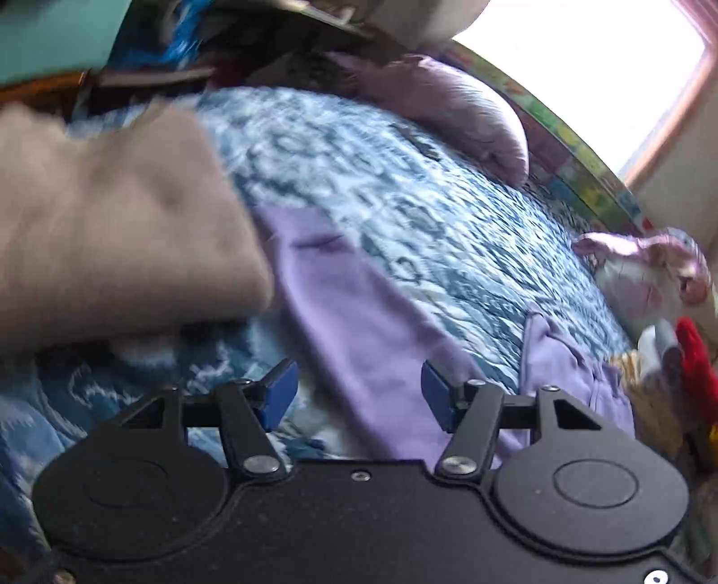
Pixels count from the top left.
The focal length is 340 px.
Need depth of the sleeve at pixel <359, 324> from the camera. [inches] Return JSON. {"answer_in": 10.2}
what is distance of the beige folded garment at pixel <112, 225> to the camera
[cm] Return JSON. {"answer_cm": 14.9}
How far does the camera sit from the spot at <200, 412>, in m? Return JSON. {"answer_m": 0.081}
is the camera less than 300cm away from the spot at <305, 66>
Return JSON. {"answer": true}
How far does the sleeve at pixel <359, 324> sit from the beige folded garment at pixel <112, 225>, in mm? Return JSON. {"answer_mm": 190}
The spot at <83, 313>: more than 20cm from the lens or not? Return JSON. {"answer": false}
